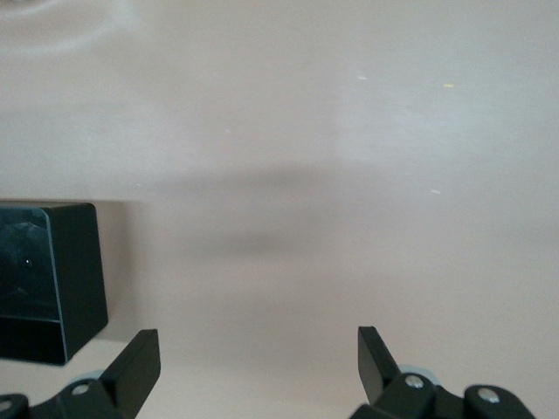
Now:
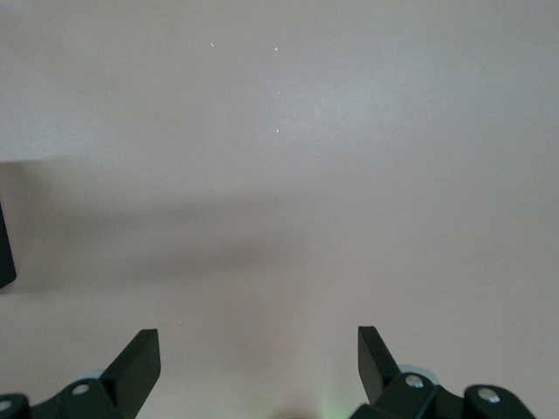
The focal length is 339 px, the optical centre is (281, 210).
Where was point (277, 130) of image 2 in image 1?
[433, 193]
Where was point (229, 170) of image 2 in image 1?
[362, 237]
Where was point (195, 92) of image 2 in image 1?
[330, 138]
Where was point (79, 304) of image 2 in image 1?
[167, 364]
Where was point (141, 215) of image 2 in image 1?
[248, 277]
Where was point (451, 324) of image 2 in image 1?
out of view
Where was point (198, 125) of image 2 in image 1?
[330, 178]
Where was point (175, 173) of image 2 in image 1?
[293, 233]
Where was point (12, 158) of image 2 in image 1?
[113, 198]
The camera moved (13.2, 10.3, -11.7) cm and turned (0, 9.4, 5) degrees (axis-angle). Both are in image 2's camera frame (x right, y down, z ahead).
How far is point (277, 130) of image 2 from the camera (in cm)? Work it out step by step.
Same point in image 1: (433, 193)
Lens distortion: small
Without the rotation = (433, 193) rotated by (0, -9.4, -5) degrees = (368, 184)
Parallax in x = 368 − 277 = 91 px
Pixels from centre = 368 − 281 = 87 px
Depth = (focal length × move right − pixels from centre × move ahead) ÷ parallax = (339 × 13.2 − 87 × (-11.7)) ÷ 91 = (4474.8 − (-1017.9)) ÷ 91 = 5492.7 ÷ 91 = 60.4 cm
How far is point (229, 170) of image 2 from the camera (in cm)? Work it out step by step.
Same point in image 1: (362, 237)
Lens distortion: small
Without the rotation = (362, 237) rotated by (0, -9.4, -5) degrees = (307, 232)
Parallax in x = 307 − 229 = 78 px
Pixels from centre = 307 − 281 = 26 px
Depth = (focal length × move right − pixels from centre × move ahead) ÷ parallax = (339 × 13.2 − 26 × (-11.7)) ÷ 78 = (4474.8 − (-304.2)) ÷ 78 = 4779 ÷ 78 = 61.3 cm
